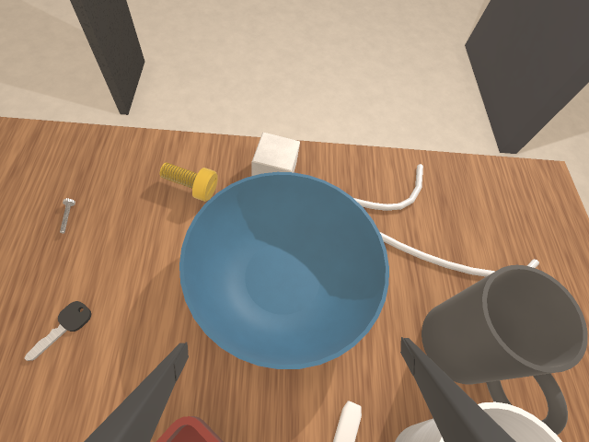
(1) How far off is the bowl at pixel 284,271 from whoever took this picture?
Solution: about 12.7 in
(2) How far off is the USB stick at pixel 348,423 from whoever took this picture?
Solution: about 10.5 in
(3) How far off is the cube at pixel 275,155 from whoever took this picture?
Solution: about 13.4 in
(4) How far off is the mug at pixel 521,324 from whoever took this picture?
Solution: about 11.1 in
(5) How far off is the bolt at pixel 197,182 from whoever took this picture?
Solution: about 12.9 in
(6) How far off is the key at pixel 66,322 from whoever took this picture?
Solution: about 11.2 in
